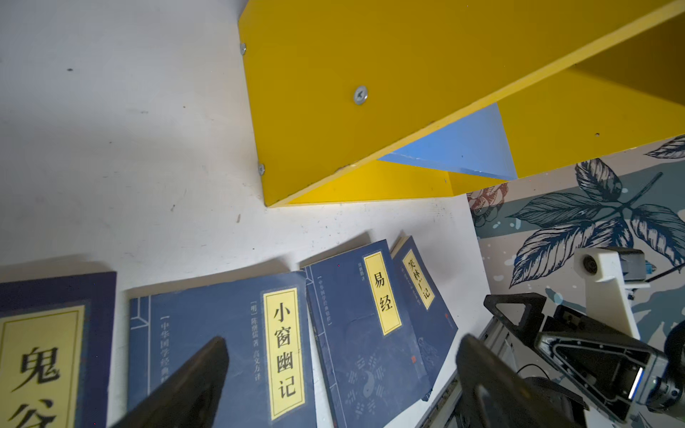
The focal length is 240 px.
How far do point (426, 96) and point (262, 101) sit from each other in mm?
172

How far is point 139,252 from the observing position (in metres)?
0.169

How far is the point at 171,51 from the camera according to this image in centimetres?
21.2

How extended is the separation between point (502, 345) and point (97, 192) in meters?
0.834

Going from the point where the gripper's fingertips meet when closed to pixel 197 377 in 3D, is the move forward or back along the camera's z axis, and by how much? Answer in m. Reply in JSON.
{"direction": "back", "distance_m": 0.019}

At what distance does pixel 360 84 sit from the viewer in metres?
0.152

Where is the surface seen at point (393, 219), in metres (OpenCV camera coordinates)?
(0.088, 0.017, 0.407)

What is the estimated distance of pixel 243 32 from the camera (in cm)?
25.9

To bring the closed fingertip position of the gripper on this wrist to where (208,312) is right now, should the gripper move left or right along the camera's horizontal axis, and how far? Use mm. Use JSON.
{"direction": "left", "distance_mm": 97}

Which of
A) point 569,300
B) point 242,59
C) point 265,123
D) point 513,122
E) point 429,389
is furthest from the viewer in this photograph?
point 569,300

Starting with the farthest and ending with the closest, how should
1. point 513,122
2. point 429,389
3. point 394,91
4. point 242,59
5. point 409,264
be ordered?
point 513,122 > point 409,264 > point 429,389 > point 242,59 > point 394,91

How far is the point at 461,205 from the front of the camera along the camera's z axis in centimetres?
65.0

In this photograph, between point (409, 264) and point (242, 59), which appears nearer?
point (242, 59)

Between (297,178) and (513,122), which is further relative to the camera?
(513,122)

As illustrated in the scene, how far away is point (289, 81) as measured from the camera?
204 millimetres

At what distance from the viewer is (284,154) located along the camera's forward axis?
215 mm

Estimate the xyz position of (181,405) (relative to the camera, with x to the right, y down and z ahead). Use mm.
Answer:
(-45, 52, 68)

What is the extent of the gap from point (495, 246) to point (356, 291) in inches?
23.84

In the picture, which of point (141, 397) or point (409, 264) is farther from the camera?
point (409, 264)

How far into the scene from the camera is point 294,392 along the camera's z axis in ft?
0.678

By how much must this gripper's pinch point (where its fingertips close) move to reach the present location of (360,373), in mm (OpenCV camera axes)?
(22, 122, 175)

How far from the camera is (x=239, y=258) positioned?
8.51 inches

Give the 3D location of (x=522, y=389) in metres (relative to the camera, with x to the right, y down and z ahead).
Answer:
(0.050, 0.047, 0.066)

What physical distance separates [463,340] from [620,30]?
111mm

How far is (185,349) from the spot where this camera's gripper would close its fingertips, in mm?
134

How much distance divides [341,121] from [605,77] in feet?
1.765
